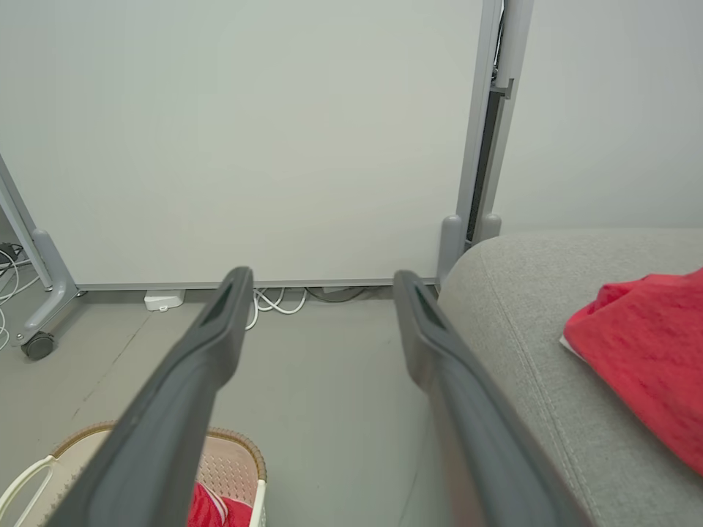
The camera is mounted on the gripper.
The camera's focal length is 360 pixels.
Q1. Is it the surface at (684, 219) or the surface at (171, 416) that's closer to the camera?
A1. The surface at (171, 416) is nearer the lens.

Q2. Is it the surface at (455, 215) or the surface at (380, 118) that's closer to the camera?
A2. The surface at (380, 118) is nearer the lens.

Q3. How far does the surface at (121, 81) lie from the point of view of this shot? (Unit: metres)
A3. The surface at (121, 81) sits about 0.614 meters away.

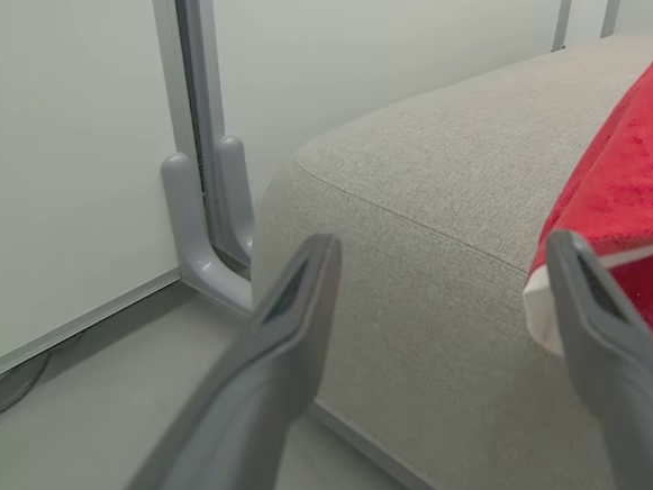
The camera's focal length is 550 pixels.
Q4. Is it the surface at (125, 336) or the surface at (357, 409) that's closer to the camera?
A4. The surface at (357, 409) is nearer the lens.

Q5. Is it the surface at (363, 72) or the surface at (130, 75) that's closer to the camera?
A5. The surface at (130, 75) is nearer the lens.

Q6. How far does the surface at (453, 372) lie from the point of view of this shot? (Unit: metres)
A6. The surface at (453, 372) sits about 0.388 meters away.

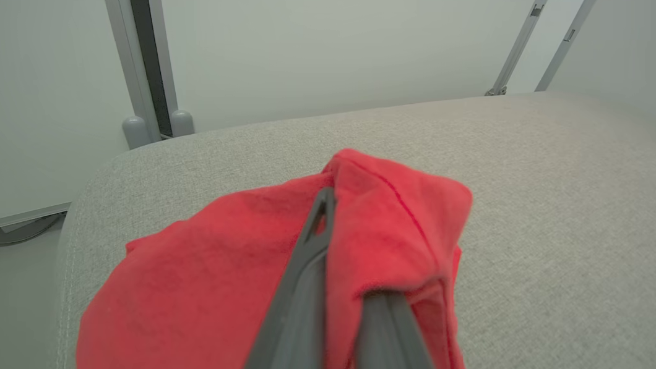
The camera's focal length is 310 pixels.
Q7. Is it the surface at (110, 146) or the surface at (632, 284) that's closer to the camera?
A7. The surface at (632, 284) is nearer the lens.

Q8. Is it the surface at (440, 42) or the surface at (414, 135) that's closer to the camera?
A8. The surface at (414, 135) is nearer the lens.

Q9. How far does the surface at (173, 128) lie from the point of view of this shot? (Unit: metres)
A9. The surface at (173, 128) sits about 0.608 meters away.

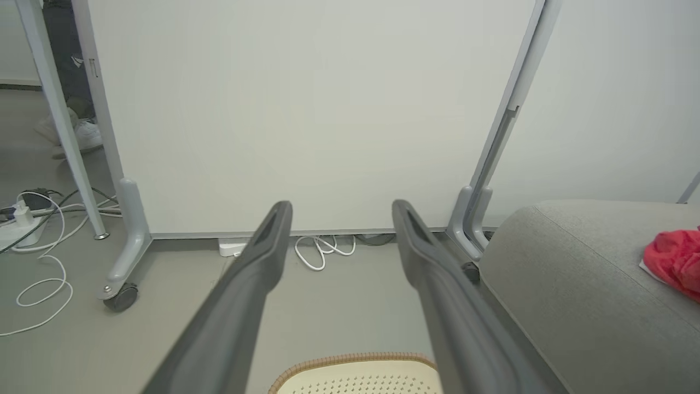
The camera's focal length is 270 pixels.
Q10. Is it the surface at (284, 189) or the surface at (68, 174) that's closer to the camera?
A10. The surface at (284, 189) is nearer the lens.

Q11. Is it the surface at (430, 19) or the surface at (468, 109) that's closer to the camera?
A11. The surface at (430, 19) is nearer the lens.

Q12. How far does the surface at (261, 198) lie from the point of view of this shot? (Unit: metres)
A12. The surface at (261, 198) sits about 0.734 meters away.

